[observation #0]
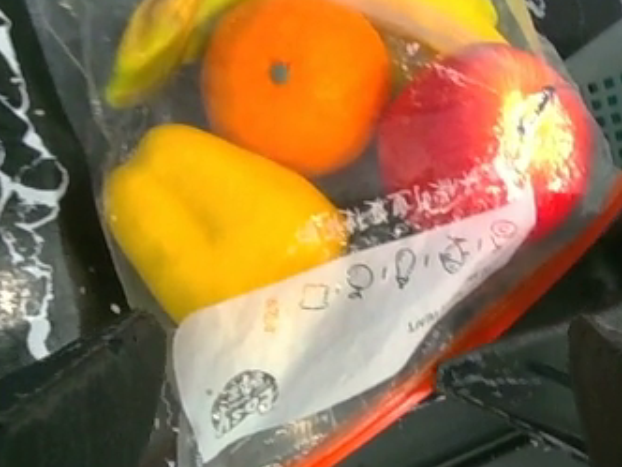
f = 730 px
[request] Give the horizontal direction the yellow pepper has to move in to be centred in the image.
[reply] right
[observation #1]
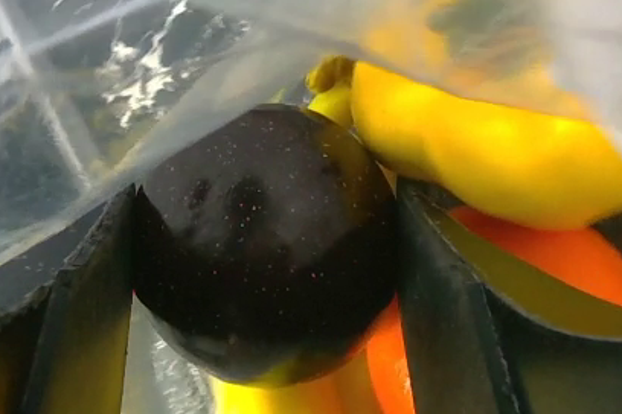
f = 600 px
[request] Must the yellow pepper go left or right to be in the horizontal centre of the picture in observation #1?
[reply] left
